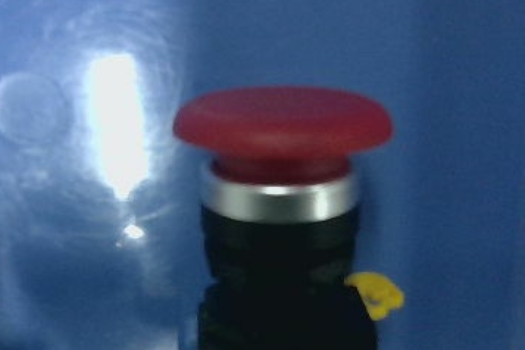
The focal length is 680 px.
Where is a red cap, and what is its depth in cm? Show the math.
Pixel: (269, 133)
Edges: (175, 134), (390, 134)
Apparent span = 390 - 175 = 215 px
Physical span ≈ 4.0 cm
Depth = focal length × physical span / apparent span = 680 × 4.0 / 215 = 12.7 cm
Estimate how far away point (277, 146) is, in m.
0.12
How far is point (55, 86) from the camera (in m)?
0.14
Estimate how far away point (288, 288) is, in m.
0.13
